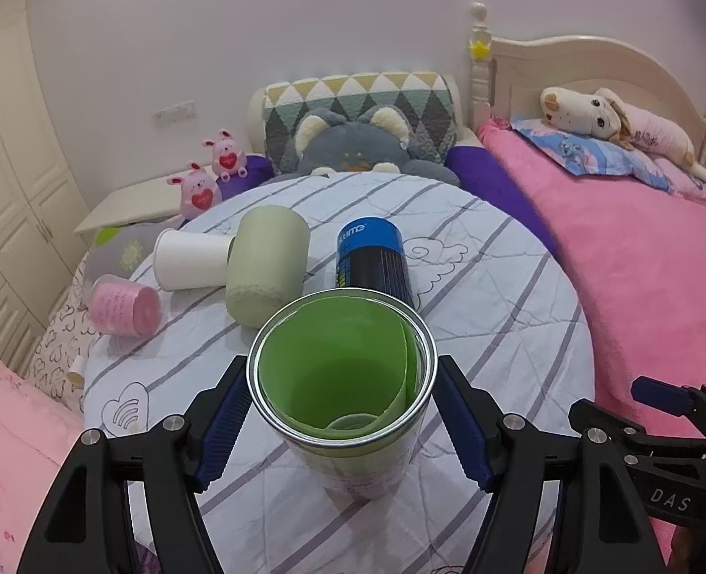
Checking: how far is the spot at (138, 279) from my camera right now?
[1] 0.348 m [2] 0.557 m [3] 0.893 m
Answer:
[1]
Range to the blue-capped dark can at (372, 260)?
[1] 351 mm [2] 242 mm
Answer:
[2]
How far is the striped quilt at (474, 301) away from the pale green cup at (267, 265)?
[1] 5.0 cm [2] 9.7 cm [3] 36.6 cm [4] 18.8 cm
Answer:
[4]
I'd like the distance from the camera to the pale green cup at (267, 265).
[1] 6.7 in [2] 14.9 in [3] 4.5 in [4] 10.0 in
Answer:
[4]
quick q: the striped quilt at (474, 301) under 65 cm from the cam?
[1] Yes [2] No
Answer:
[1]
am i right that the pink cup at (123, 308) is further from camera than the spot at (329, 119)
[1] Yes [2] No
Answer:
[2]
